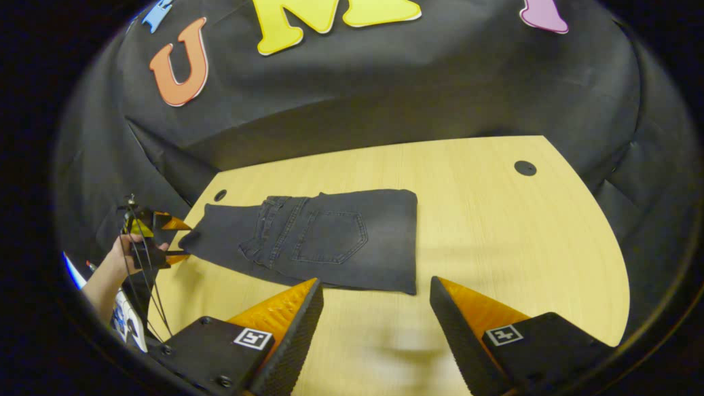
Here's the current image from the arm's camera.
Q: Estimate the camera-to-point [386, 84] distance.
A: 16.4 inches
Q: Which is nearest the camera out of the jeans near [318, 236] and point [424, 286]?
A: point [424, 286]
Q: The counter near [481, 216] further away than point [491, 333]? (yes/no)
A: yes
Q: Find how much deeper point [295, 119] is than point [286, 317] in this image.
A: 16.6 inches
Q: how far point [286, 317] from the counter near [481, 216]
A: 14.0 inches
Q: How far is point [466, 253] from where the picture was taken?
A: 11.8 inches
